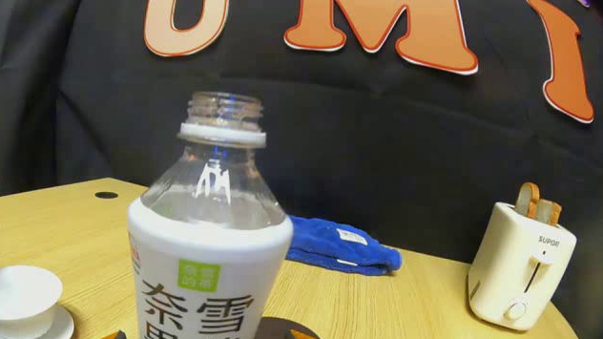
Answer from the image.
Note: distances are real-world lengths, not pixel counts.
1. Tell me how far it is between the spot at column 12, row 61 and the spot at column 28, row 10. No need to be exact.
around 19 cm
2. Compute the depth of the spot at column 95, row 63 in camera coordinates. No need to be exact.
around 60 cm
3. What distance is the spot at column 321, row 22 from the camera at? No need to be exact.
around 49 cm
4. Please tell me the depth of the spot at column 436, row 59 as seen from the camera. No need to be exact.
around 44 cm
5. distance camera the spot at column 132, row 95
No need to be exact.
around 60 cm
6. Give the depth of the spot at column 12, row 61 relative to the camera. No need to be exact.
around 47 cm
